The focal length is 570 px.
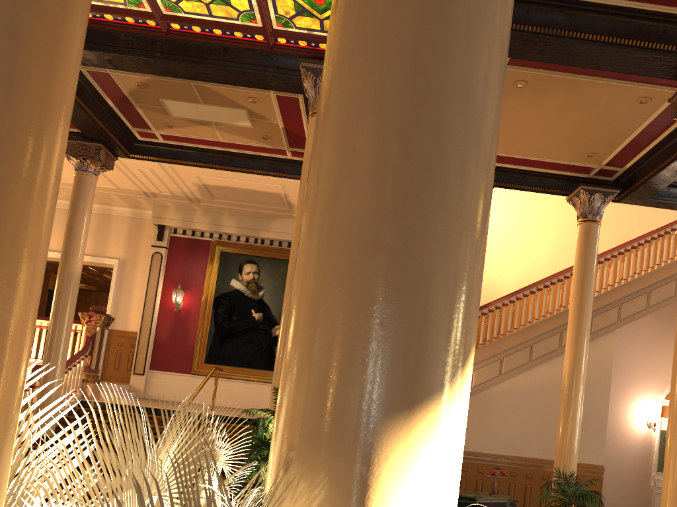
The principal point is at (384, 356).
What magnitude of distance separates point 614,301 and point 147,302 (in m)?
10.9

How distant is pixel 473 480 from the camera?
11.0 metres

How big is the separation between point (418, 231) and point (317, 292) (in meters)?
0.19

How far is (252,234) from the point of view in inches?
566

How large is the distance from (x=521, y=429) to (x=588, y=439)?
1323 millimetres

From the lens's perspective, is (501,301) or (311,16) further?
(501,301)

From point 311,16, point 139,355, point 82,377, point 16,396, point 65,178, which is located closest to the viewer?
point 16,396

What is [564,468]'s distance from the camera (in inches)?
353

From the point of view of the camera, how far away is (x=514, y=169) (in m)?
9.58

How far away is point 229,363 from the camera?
1446 centimetres

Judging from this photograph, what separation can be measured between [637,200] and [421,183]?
9.88 metres

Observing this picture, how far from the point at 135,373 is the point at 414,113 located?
48.2 feet

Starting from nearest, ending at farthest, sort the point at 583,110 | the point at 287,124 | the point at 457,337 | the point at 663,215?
the point at 457,337
the point at 583,110
the point at 287,124
the point at 663,215

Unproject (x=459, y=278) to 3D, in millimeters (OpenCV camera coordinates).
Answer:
(125, -128, 956)

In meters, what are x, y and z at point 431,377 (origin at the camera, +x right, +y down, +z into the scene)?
(0.08, 0.03, 0.92)

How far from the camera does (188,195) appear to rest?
43.4ft

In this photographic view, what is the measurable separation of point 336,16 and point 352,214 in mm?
399

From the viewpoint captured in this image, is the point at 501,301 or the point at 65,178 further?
the point at 65,178

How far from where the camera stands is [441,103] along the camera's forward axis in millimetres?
939

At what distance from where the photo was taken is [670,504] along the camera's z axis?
582 cm

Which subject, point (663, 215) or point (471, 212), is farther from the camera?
point (663, 215)

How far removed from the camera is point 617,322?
1140cm

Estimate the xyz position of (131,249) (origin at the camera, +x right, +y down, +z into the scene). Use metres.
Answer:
(-6.54, -2.73, 14.80)
